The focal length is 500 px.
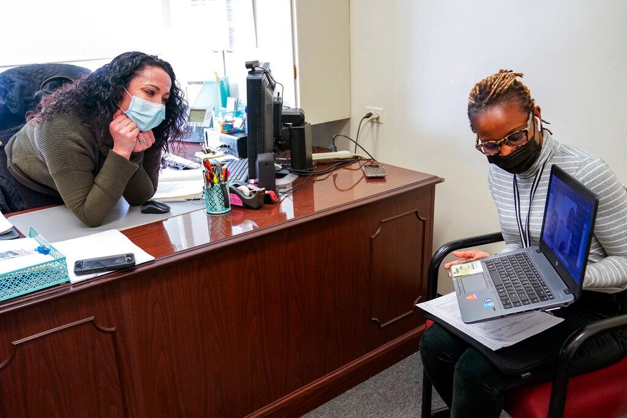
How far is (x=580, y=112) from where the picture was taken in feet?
5.35

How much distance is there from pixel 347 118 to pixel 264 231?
47.4 inches

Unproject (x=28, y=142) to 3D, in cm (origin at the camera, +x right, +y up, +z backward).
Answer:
(-90, 21, -158)

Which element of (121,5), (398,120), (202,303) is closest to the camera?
(202,303)

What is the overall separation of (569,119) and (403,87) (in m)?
0.72

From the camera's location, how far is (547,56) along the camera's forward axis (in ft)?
5.52

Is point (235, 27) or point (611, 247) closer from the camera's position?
point (611, 247)

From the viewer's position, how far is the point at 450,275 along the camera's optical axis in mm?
1322

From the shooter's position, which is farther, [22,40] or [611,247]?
[22,40]

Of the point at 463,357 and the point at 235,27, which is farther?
the point at 235,27

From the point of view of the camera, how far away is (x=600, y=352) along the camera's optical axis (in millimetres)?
1160

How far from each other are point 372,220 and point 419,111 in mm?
658

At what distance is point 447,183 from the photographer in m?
2.12

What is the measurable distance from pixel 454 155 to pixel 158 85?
119cm

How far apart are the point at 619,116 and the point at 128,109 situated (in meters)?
1.49

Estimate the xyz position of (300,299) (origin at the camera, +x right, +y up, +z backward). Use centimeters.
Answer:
(-4, -29, -162)

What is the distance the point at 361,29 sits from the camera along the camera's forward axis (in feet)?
7.47

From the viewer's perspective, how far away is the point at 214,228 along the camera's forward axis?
144 cm

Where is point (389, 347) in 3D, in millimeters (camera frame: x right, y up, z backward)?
(297, -538, -1945)

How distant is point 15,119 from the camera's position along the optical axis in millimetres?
2098

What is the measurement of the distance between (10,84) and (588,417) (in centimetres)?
233

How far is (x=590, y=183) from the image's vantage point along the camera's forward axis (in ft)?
3.83

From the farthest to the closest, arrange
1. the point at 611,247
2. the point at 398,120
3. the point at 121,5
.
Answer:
the point at 121,5 > the point at 398,120 > the point at 611,247
